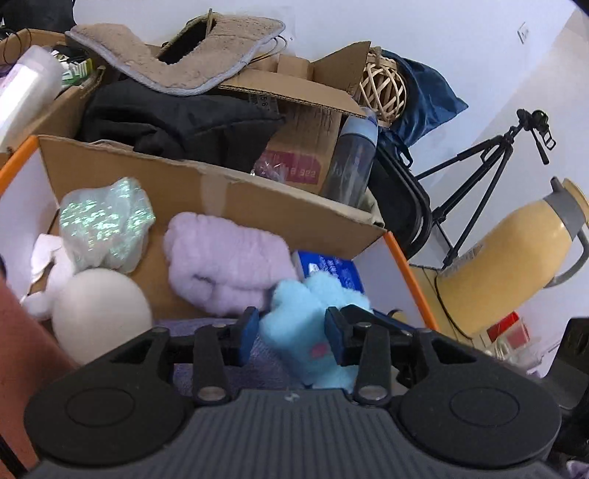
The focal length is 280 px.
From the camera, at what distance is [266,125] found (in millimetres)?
255

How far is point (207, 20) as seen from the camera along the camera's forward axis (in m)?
0.33

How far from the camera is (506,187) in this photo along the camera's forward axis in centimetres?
116.3

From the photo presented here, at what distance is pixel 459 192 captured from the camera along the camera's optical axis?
2.822 feet

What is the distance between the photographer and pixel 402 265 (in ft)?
0.84

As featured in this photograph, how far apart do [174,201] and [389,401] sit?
0.612 feet

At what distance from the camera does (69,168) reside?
0.452 feet

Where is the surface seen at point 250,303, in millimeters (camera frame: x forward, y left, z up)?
(194, 31, -41)

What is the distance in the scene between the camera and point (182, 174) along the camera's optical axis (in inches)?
6.98

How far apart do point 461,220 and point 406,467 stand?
61.22 inches

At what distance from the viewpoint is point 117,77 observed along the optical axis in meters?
0.21

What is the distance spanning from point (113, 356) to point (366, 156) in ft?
1.49

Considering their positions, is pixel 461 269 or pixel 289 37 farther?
pixel 289 37

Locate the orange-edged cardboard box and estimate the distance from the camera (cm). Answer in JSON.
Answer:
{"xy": [405, 270], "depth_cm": 25.1}

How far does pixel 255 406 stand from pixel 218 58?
36.5 cm

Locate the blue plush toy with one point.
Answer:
(307, 332)

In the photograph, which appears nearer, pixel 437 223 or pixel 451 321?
pixel 451 321

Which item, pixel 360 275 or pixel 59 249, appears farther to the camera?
pixel 360 275

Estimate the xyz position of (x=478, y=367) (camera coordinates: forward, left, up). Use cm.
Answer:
(6.1, -5.4, -3.5)
